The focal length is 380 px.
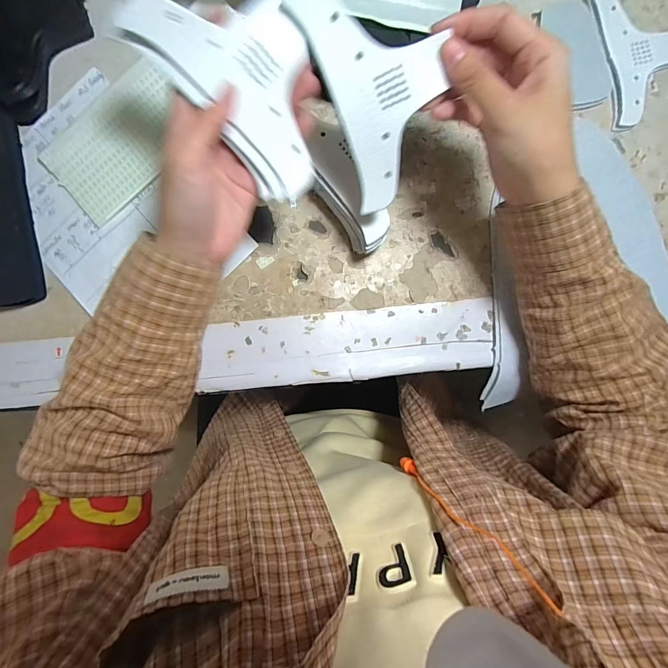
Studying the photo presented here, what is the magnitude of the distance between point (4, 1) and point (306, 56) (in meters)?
0.292

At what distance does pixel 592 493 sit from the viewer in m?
0.265

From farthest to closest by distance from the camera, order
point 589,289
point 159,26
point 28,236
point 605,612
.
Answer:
1. point 28,236
2. point 589,289
3. point 159,26
4. point 605,612

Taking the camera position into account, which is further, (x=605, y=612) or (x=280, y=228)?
(x=280, y=228)

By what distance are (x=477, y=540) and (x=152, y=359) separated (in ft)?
0.775

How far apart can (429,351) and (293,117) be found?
21.7 centimetres

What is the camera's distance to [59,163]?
12.59 inches

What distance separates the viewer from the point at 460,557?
0.659 ft

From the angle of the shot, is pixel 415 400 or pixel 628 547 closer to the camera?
pixel 628 547

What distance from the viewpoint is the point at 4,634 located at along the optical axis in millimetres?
197

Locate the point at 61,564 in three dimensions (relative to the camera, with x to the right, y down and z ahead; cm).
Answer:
(-15.6, 13.2, 21.8)

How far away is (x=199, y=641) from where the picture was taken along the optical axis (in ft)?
0.560

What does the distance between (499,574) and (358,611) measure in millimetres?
73

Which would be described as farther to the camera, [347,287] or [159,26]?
[347,287]

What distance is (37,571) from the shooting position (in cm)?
21.2

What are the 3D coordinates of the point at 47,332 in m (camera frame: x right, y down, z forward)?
(-0.252, -0.001, 0.328)

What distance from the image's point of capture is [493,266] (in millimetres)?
348

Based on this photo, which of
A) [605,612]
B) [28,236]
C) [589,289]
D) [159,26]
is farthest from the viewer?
[28,236]

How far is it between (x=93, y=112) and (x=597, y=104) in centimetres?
45.9

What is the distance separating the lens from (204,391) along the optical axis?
1.090ft

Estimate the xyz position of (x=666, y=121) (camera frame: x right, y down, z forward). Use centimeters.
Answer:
(31.1, -20.0, 35.9)

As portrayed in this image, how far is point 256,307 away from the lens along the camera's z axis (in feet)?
1.094

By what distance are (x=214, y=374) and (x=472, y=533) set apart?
22.8 cm
